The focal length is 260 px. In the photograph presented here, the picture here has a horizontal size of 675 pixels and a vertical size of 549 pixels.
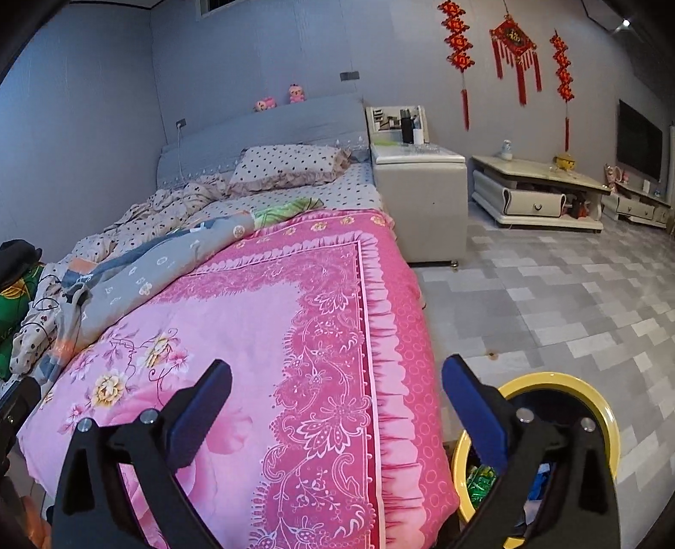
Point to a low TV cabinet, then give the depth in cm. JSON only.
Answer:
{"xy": [538, 196], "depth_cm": 149.8}

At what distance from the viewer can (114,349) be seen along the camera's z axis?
43.1 centimetres

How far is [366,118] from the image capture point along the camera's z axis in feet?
5.837

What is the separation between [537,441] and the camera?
4.7 cm

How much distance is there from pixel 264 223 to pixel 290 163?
33.90 inches

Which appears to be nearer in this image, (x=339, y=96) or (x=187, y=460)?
(x=187, y=460)

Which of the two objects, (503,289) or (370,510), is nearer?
(370,510)

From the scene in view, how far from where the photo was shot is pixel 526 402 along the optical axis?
11.87 inches

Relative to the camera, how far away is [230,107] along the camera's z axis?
77.21 inches

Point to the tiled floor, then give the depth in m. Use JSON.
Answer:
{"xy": [551, 295], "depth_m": 1.045}

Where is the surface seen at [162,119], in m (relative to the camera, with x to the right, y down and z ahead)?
(-1.851, -1.690, 1.989)

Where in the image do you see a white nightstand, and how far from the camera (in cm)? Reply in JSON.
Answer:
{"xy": [422, 201], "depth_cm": 119.4}

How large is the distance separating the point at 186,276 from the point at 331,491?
700mm

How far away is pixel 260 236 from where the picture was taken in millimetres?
836

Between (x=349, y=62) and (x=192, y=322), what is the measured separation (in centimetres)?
228.8

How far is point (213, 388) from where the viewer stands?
8.9cm

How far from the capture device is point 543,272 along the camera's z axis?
1.204 meters

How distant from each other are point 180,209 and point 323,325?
151.6 centimetres

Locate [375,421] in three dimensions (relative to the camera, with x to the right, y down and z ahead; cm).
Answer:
(4.2, 16.1, 25.5)

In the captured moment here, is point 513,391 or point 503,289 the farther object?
point 503,289

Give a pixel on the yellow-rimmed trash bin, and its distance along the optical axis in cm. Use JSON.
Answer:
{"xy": [551, 379], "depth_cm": 28.0}
